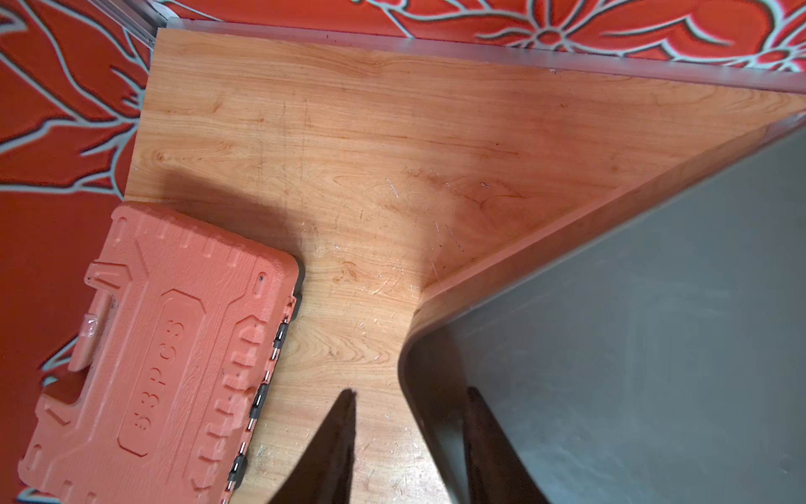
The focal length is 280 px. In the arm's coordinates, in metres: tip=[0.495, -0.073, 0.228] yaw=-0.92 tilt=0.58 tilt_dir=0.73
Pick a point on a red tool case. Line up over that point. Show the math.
Red tool case: pixel (147, 424)
Spot straight below the gripper: (407, 404)
Error right in the image ≈ -0.249 m
Error up in the image ≈ -0.084 m
Image right, in the arm's axes = (cos(yaw), sin(yaw)) = (cos(-0.92), sin(-0.92)) = (0.606, -0.796)
Image up, in the arm's axes = (-sin(yaw), cos(yaw)) = (0.796, 0.606)
Move = error right × image right + error up × image up = -0.249 × (0.606, -0.796) + (-0.084) × (0.796, 0.606) = (-0.218, 0.147) m
Goal = tip + move = (0.495, -0.073) + (-0.218, 0.147) = (0.277, 0.074) m
Length of the move = √((-0.218)² + 0.147²) = 0.263 m
Lined up already (within 0.02 m)? 0.263 ≥ 0.02, so no
